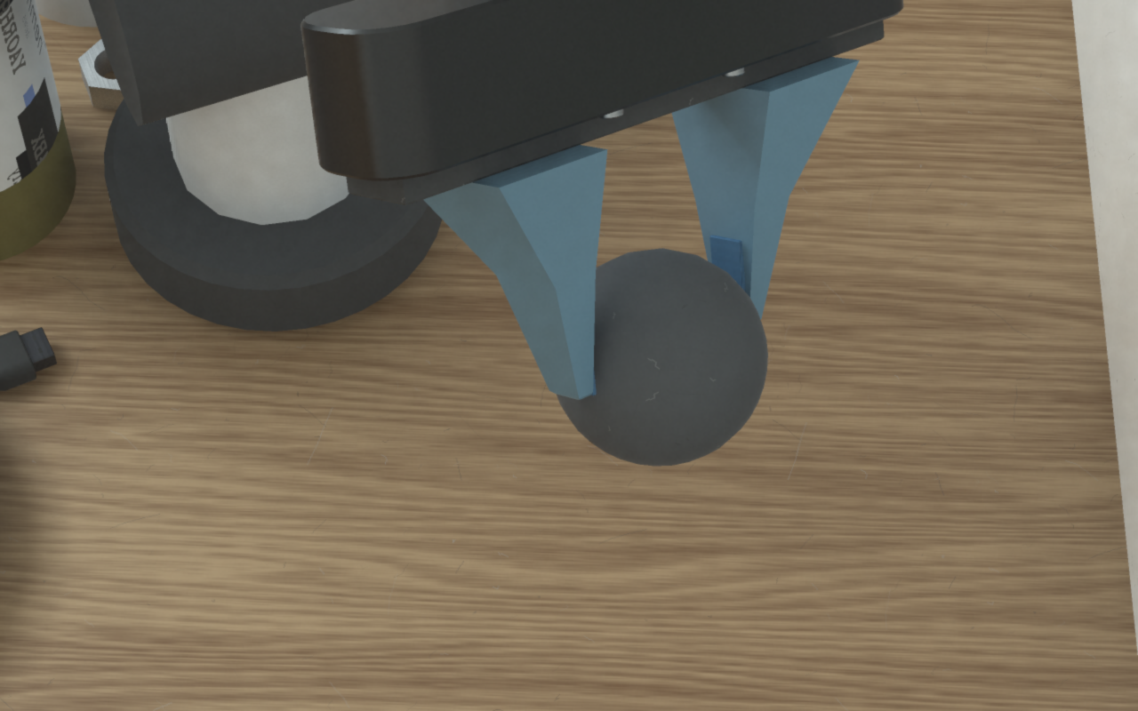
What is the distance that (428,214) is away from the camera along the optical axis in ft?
3.189

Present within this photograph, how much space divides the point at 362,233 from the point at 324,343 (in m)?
0.046

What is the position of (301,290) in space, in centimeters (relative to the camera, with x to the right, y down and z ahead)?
(-9.7, -2.4, 94.7)

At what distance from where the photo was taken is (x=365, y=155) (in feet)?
1.493

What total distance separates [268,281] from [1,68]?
0.397ft

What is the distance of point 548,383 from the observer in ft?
1.676

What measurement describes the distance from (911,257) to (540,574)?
19.8cm

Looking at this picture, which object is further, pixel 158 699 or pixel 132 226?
pixel 132 226

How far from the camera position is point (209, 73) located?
2.800 feet

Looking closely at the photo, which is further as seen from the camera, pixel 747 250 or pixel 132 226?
pixel 132 226

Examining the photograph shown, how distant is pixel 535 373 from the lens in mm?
964

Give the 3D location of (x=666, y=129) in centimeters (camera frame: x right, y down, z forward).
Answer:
(3.8, -8.9, 102.7)

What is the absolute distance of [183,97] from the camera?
33.93 inches

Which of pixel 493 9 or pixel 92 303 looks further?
pixel 92 303

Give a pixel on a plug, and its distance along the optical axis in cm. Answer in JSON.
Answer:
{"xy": [23, 357], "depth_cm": 95.1}

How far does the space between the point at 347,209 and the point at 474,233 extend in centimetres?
47.5

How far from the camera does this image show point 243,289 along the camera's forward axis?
94.5 cm

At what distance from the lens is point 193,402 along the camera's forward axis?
0.955 m
